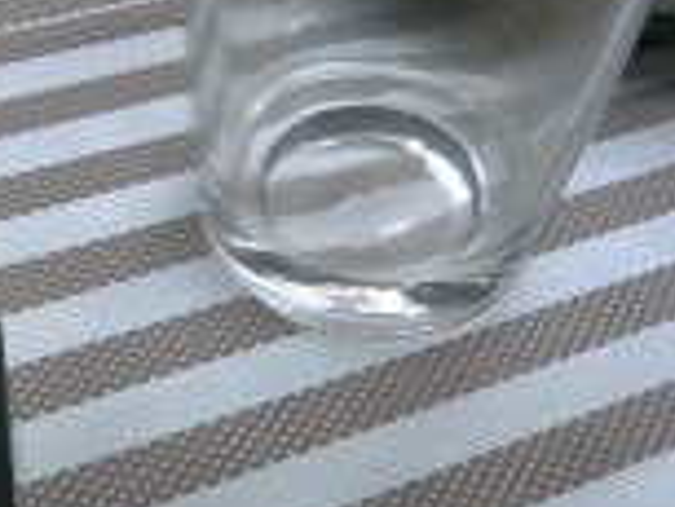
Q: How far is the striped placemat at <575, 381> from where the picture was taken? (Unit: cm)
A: About 17.1 cm
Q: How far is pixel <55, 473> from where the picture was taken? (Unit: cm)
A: About 14.9 cm
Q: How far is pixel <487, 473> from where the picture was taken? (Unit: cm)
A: About 15.7 cm
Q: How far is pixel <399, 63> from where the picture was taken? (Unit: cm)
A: About 12.5 cm
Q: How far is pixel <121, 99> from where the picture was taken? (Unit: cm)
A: About 20.9 cm
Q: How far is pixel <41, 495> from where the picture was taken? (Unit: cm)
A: About 14.6 cm
